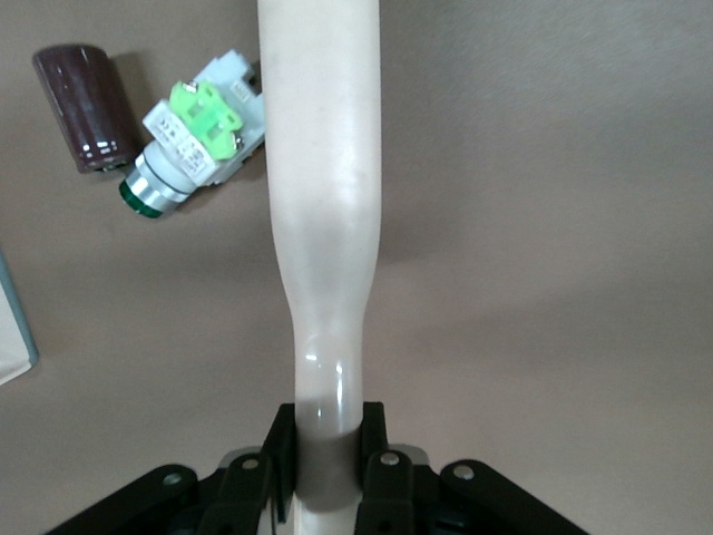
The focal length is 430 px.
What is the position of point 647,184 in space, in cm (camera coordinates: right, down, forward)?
(12.8, -3.8, 19.0)

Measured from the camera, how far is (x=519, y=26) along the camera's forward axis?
0.587 ft

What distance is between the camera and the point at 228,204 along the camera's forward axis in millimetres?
215

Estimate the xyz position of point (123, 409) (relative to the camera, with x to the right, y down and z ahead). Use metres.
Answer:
(-0.142, 0.084, 0.257)

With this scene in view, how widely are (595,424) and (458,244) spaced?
0.122 meters

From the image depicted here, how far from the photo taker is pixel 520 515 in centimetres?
9.2

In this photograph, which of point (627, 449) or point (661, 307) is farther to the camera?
point (627, 449)

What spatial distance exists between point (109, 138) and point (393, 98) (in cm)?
13.1

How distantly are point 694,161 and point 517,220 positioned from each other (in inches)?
3.04

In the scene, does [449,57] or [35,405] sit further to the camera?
[35,405]

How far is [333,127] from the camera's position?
0.141 m

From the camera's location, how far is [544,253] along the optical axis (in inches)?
8.02

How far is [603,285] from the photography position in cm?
20.5

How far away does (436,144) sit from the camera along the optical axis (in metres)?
0.196

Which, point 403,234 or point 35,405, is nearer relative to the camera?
point 403,234

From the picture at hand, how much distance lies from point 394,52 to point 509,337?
14.5 centimetres

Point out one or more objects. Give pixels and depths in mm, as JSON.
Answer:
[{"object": "handle", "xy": [322, 223], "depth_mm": 146}, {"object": "dark block", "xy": [84, 105], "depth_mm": 190}]

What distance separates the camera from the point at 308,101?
0.457ft
